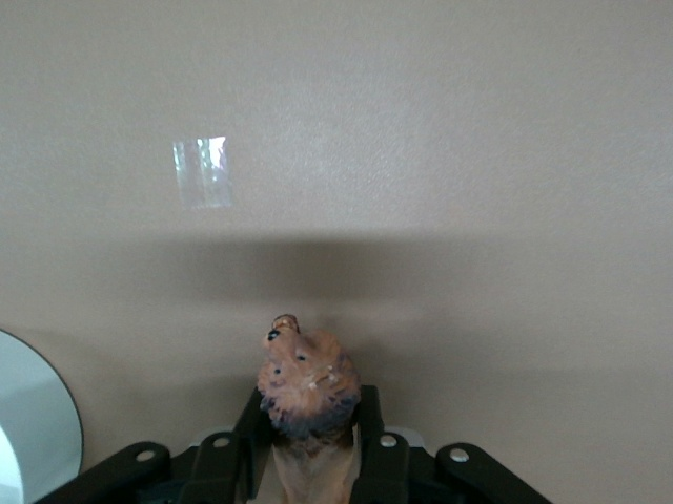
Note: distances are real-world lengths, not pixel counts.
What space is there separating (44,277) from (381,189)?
0.15 meters

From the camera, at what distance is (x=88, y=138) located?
0.571 feet

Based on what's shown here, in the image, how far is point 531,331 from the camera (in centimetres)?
18.9

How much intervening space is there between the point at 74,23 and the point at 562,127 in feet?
0.70

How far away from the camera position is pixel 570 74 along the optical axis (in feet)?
0.58

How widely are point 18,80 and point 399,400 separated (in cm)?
21.8

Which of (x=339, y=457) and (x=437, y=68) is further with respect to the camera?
(x=437, y=68)

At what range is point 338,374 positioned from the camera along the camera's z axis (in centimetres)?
12.6

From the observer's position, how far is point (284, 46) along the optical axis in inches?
6.75

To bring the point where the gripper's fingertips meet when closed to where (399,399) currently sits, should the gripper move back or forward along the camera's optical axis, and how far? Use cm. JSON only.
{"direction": "forward", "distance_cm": 2.8}

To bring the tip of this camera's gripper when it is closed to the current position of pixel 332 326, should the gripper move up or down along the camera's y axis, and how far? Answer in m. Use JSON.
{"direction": "up", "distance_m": 0.030}

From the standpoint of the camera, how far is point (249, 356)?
0.615 feet

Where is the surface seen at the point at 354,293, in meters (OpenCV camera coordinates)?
(0.007, 0.017, 0.185)

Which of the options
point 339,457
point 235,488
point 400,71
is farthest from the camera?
point 400,71

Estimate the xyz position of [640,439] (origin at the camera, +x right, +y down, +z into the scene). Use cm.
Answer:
(14.7, 8.9, 19.7)

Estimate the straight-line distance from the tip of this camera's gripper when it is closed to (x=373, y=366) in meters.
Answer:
0.04

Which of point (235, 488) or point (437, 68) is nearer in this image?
point (235, 488)

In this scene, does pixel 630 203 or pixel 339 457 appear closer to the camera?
pixel 339 457

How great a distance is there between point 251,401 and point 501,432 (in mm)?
124

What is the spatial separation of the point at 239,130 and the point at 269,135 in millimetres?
13

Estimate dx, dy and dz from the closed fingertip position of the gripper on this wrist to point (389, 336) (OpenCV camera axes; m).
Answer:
(0.033, -0.025, 0.024)

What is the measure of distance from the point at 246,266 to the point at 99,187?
0.237ft

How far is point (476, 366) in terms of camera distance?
19.1cm

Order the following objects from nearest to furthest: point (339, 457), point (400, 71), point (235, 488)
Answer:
point (235, 488) < point (339, 457) < point (400, 71)

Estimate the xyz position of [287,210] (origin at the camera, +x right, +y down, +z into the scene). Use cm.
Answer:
(-2.3, -2.0, 18.0)

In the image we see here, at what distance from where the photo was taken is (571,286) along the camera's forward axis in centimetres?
18.7

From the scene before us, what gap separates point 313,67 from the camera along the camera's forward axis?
0.567 feet
